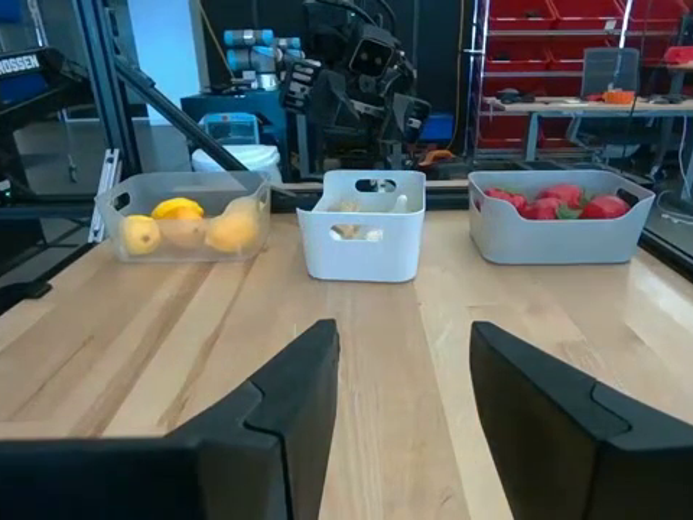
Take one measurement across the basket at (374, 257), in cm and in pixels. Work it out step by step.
Actual size ≈ 12.7 cm
Opposite edges: (301, 226), (422, 226)
Size in the image = 422 - 301 = 121 px
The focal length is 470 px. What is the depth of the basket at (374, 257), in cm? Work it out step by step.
Depth = focal length · actual size / size in the image = 470 · 12.7 / 121 = 49.3 cm
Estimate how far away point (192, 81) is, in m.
3.802
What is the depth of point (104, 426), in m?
0.320
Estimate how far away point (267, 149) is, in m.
2.380
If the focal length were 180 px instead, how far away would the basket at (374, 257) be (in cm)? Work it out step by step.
Depth = focal length · actual size / size in the image = 180 · 12.7 / 121 = 18.9 cm
